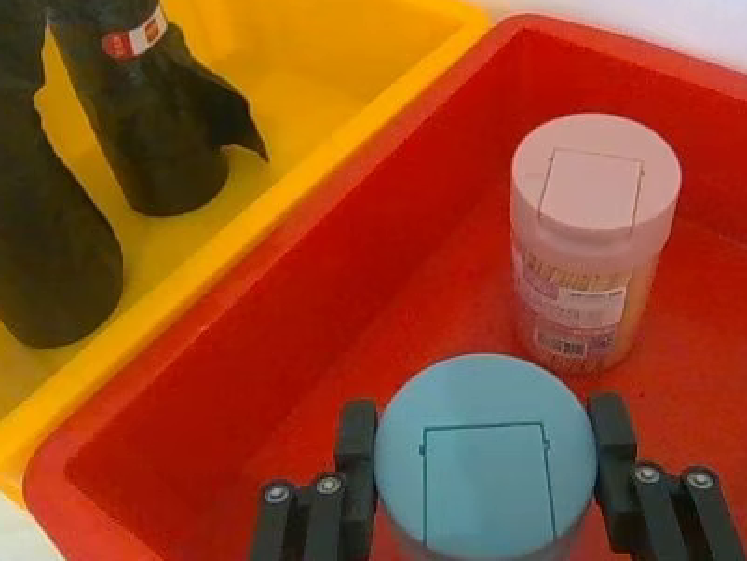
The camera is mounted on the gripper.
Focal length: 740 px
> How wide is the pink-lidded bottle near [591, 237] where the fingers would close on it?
4.6 centimetres
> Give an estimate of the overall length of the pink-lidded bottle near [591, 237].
8.7 centimetres
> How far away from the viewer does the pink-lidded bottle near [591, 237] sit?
20.4 centimetres
